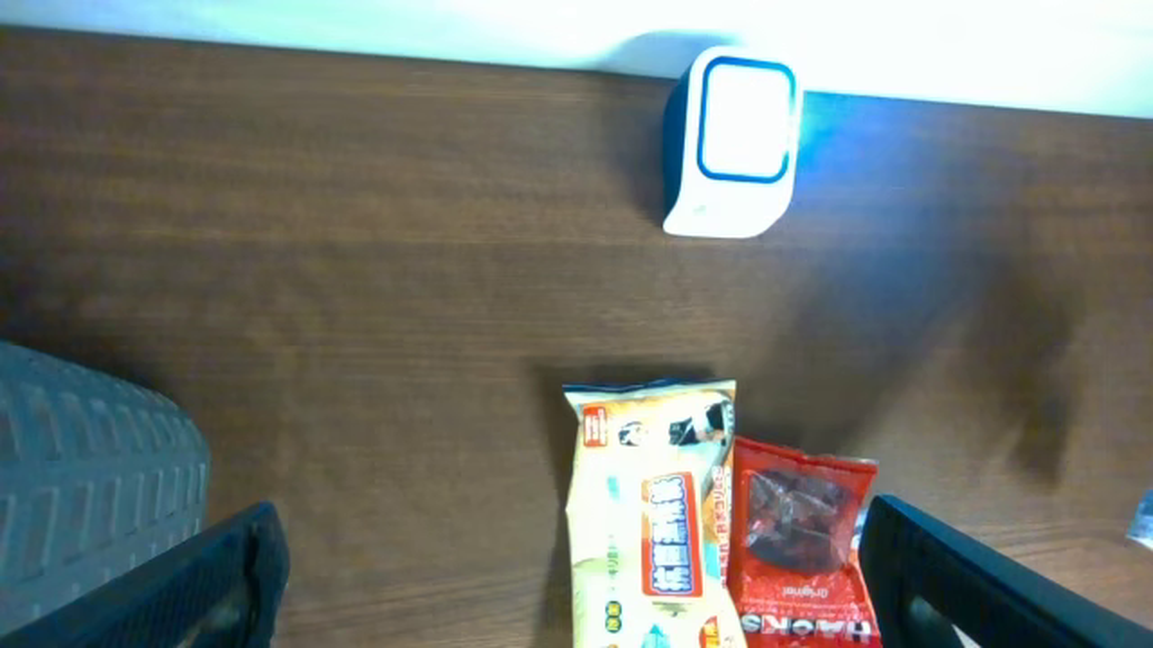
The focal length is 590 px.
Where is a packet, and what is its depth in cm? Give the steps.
Pixel: (651, 494)
Endpoints: (568, 520), (730, 513)
Apparent span = sqrt((730 - 568)**2 + (520 - 513)**2) = 162 px
Actual span ~ 11.6 cm
Depth = focal length * actual span / apparent span = 590 * 11.6 / 162 = 42.2 cm
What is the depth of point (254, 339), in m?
0.407
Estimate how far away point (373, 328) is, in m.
0.424
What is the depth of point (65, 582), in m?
0.200
